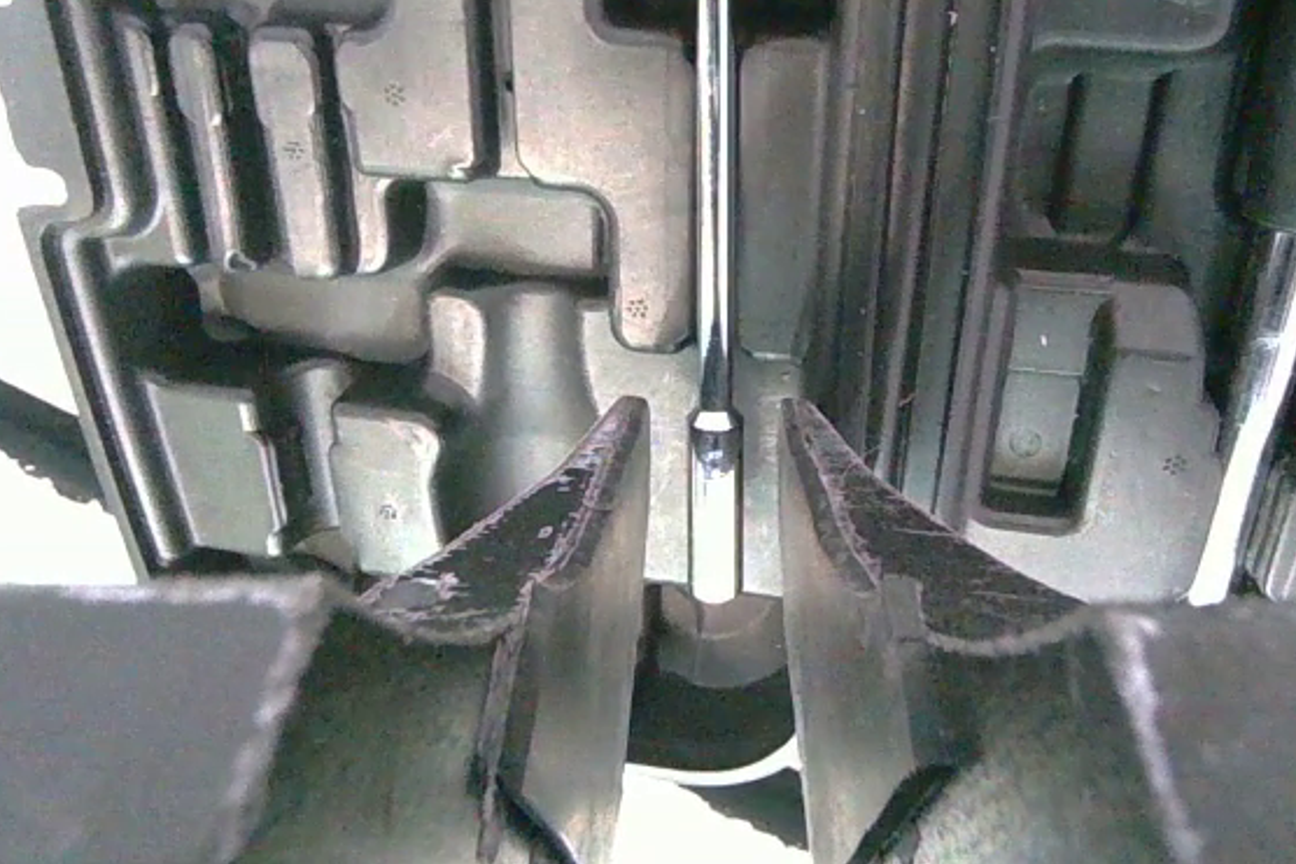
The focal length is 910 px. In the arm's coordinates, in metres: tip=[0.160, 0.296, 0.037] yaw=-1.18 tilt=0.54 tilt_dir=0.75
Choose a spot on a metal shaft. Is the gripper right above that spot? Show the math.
Metal shaft: pixel (712, 425)
Spot straight below the gripper: (713, 408)
Error right in the image ≈ 0.000 m
Error up in the image ≈ -0.003 m
Image right, in the arm's axes = (cos(yaw), sin(yaw)) = (cos(-1.18), sin(-1.18)) = (0.381, -0.925)
Image up, in the arm's axes = (-sin(yaw), cos(yaw)) = (0.925, 0.381)
Move = error right × image right + error up × image up = 0.000 × (0.381, -0.925) + (-0.003) × (0.925, 0.381) = (-0.003, -0.001) m
Goal = tip + move = (0.160, 0.296) + (-0.003, -0.001) = (0.157, 0.295) m
Distance to move = √((-0.003)² + (-0.001)²) = 0.003 m
Lined up (within 0.02 m)? 0.003 < 0.02, so yes
